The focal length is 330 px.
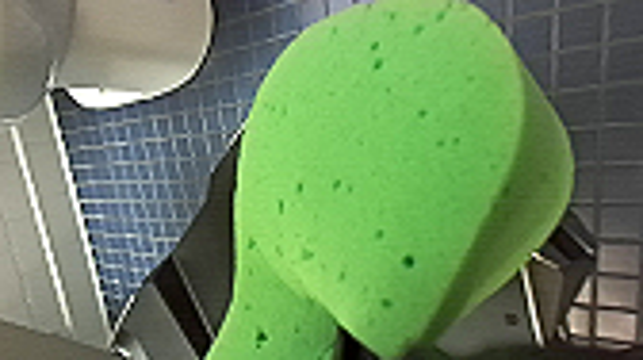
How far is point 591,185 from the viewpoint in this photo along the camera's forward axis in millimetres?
457

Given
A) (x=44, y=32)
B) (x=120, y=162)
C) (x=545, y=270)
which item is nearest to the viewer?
(x=545, y=270)

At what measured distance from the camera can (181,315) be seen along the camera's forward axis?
482mm

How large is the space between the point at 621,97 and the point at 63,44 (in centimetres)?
77.0

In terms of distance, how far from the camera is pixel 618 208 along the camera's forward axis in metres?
0.450

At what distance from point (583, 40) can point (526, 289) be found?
0.373 meters

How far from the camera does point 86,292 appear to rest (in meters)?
1.067

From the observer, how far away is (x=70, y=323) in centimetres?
103.0

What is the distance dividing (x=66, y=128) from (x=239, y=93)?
65.0 cm

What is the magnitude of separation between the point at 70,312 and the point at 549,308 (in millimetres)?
1255

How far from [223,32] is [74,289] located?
935 mm

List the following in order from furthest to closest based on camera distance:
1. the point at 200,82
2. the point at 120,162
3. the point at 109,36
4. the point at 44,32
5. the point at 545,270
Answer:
1. the point at 120,162
2. the point at 200,82
3. the point at 109,36
4. the point at 44,32
5. the point at 545,270

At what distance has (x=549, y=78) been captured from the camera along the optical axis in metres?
0.453

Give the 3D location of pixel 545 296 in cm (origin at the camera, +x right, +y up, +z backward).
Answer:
(17.3, -8.5, -24.6)

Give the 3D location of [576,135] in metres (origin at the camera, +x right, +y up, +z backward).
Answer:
(0.360, 0.064, -0.453)

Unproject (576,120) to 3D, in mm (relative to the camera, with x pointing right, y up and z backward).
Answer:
(357, 85, -450)

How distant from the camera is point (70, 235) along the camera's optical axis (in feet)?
3.393

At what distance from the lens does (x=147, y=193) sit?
87.3cm

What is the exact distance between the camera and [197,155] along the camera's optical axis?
76.0 centimetres

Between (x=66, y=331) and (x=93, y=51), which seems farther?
(x=66, y=331)

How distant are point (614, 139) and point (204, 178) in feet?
2.381

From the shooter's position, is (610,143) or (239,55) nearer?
(610,143)
